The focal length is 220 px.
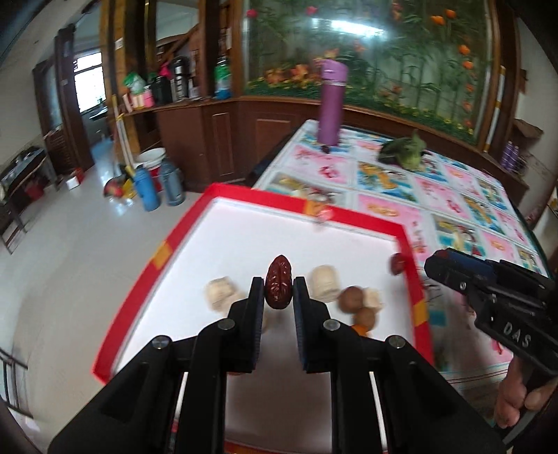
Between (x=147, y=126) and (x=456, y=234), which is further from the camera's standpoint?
(x=147, y=126)

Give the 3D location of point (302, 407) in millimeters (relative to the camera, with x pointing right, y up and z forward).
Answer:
(19, -132, 119)

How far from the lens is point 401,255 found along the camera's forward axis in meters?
0.224

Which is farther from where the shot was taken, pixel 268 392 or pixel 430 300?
pixel 430 300

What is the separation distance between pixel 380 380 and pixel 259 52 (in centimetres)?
157.2

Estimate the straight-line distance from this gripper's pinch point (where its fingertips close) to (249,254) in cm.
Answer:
10.1

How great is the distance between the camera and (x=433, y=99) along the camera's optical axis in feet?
3.068

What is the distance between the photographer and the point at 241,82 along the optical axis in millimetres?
1176

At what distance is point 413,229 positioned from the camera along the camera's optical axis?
285mm

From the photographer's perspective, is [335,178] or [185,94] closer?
[335,178]

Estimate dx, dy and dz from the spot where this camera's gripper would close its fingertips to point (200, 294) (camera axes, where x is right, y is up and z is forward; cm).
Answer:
(-7.1, -2.5, 5.6)

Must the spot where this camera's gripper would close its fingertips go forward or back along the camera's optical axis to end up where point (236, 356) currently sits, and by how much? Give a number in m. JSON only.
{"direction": "back", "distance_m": 0.064}

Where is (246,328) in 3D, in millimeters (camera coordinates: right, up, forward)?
(-12, -39, 79)

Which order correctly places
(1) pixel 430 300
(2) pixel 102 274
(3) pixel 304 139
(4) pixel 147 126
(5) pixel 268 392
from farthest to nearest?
(4) pixel 147 126
(2) pixel 102 274
(3) pixel 304 139
(1) pixel 430 300
(5) pixel 268 392

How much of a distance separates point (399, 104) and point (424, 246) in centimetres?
126.7

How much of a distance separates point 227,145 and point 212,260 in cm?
140.3

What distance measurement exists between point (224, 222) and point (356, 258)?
16.5cm

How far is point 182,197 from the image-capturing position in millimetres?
1548

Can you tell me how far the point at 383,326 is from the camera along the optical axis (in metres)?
0.172

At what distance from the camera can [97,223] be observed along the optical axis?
1361 millimetres

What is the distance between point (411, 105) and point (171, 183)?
1.751 metres

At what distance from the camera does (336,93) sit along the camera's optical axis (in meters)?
0.419

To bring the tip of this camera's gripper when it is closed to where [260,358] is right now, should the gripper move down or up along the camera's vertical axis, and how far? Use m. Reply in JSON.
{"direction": "down", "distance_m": 0.066}

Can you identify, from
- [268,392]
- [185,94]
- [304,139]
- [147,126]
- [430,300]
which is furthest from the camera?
[147,126]

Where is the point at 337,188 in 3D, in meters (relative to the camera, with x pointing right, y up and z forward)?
(0.105, 0.072, 0.356)

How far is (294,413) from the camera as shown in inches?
4.53

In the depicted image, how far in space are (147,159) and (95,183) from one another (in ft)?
3.919
